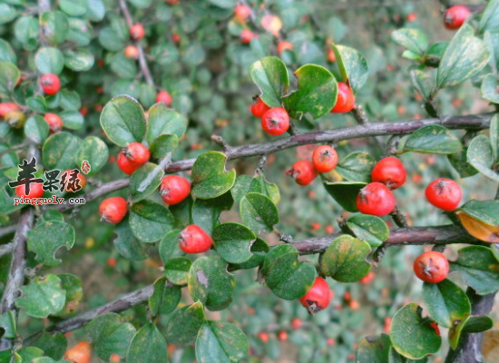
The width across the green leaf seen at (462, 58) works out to 0.8 centimeters.
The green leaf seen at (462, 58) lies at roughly 11.4 centimeters from the camera.
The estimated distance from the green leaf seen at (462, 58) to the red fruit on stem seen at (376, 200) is 3.5 centimeters.
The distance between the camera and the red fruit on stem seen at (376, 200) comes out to 10.6 centimeters.
